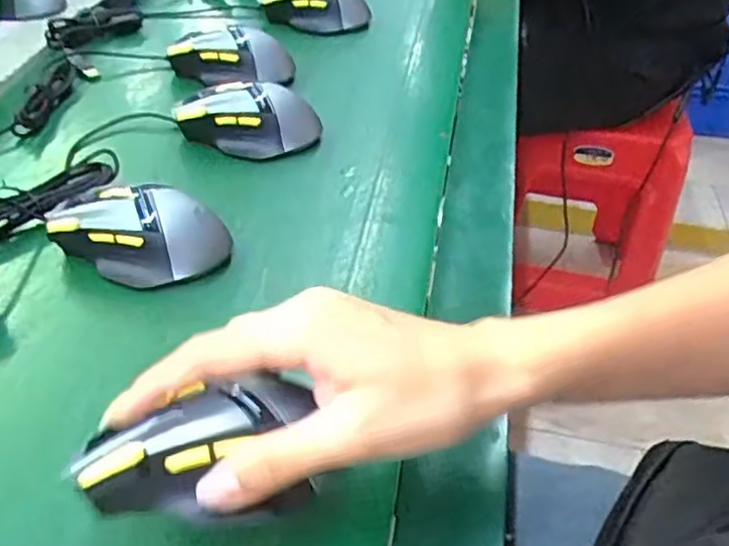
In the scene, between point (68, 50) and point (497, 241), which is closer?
point (497, 241)

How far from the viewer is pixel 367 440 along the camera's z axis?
0.264m

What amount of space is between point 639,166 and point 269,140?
791 millimetres

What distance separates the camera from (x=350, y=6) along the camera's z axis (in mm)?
725

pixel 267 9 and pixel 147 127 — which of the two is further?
pixel 267 9

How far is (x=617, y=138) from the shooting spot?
1.128 m

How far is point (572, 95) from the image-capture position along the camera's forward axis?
1.064 m

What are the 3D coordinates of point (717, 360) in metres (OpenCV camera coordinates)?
(0.172, 0.043, 0.346)

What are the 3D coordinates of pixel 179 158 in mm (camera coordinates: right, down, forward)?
(-147, -91, 546)

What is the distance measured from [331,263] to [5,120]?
0.973 feet

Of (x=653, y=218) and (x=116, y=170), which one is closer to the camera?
(x=116, y=170)

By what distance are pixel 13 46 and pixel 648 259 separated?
1.040 m

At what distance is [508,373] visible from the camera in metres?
0.289

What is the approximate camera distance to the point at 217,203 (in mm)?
501

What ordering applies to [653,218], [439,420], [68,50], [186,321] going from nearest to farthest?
[439,420] → [186,321] → [68,50] → [653,218]

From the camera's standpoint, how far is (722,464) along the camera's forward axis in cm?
40.4

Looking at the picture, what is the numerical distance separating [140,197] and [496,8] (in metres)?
0.523

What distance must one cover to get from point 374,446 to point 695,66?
1.038 m

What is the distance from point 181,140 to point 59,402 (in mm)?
257

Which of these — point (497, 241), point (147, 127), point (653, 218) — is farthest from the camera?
point (653, 218)

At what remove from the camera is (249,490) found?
0.258 metres

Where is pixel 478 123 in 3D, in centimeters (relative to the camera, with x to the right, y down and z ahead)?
(10.0, -13.1, 61.2)

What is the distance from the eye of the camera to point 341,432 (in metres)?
0.263
